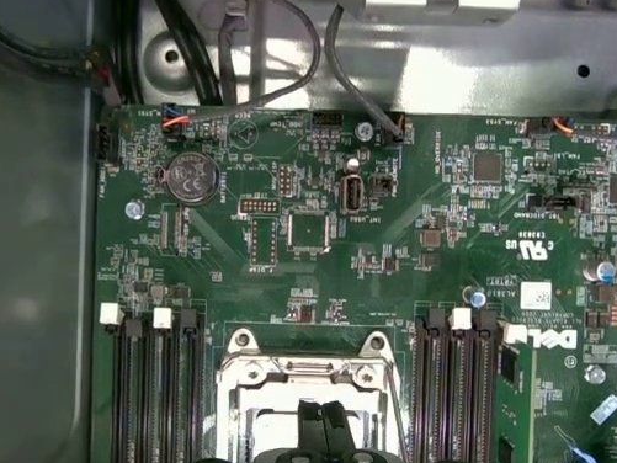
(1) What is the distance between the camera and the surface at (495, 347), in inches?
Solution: 7.9
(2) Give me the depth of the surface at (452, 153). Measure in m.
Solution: 0.205
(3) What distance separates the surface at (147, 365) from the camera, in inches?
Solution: 7.8
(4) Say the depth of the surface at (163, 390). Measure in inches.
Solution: 7.8
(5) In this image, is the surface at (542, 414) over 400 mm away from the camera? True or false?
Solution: False.
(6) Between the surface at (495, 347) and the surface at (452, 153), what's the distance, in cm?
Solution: 8.2
